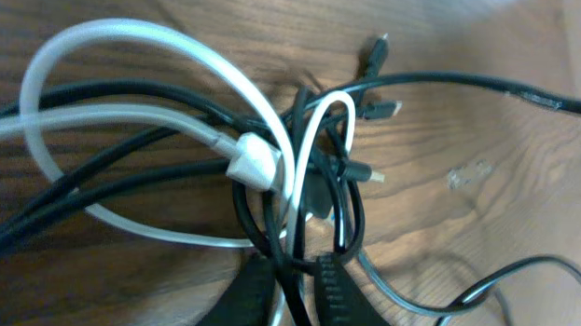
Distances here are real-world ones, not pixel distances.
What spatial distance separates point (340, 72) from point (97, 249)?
13.8cm

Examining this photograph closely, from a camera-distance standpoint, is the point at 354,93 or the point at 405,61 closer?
the point at 354,93

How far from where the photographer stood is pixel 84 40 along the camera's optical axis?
0.09 meters

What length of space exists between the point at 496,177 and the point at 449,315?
163 millimetres

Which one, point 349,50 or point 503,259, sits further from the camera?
point 503,259

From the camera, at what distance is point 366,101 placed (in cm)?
17.8

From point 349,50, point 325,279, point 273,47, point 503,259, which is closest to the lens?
point 325,279

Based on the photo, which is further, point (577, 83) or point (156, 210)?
point (577, 83)

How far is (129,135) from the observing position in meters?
0.10

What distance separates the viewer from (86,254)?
0.294ft

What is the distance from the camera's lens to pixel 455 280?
221mm

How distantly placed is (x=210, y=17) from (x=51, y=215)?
0.294 feet

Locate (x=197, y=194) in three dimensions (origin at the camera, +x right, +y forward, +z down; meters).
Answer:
(-0.034, 0.111, 0.011)

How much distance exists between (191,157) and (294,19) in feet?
0.29

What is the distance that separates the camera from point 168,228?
104 mm

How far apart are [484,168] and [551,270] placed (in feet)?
0.71

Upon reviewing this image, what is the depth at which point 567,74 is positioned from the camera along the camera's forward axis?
21.43 inches

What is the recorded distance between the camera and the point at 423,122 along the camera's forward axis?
216 mm

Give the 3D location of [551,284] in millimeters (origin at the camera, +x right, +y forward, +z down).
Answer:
(320, 363, 149)

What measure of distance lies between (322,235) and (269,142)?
6.1 centimetres

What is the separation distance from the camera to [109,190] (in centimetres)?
9.0

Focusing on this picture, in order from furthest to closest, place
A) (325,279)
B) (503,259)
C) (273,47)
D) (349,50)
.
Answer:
1. (503,259)
2. (349,50)
3. (273,47)
4. (325,279)

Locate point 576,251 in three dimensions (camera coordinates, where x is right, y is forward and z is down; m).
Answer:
(0.442, 0.459, 0.138)
